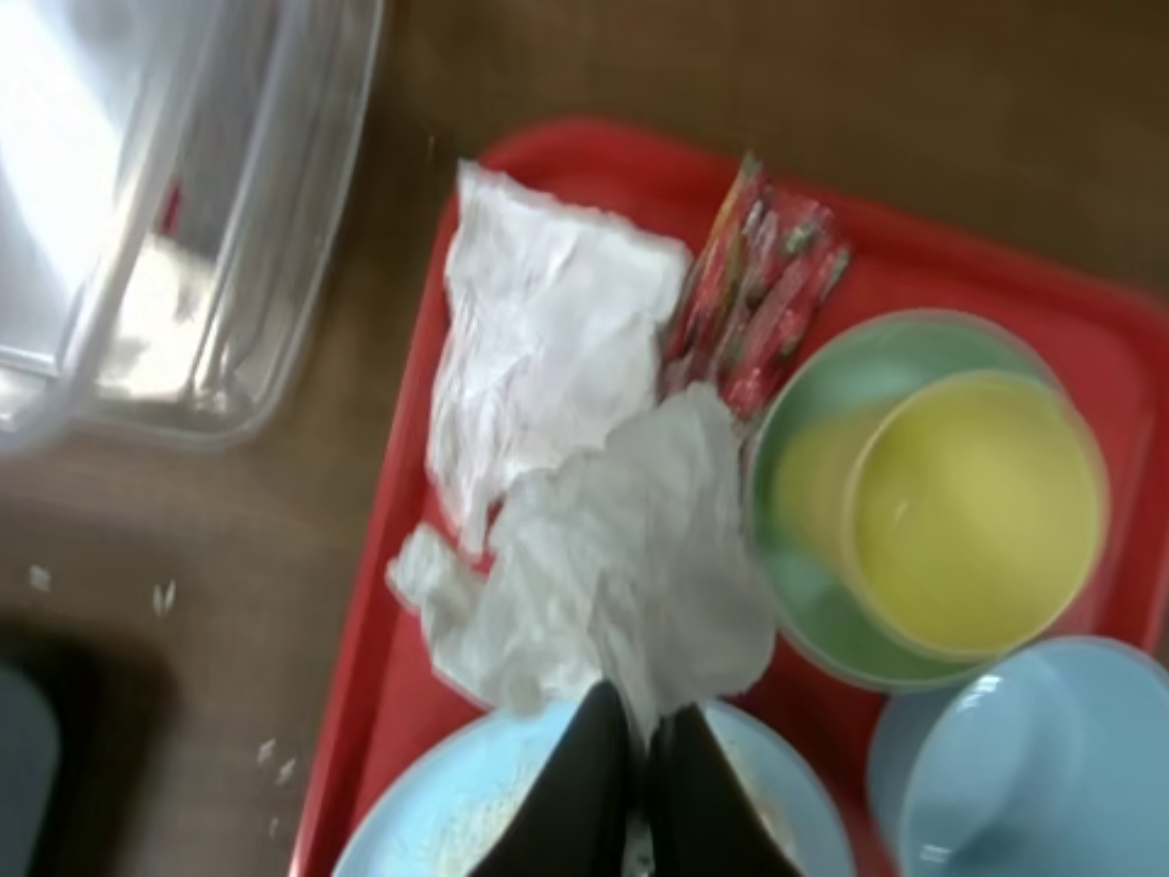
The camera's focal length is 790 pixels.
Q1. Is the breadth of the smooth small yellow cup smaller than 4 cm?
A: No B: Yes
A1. A

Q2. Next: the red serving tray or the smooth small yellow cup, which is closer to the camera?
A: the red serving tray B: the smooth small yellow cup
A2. B

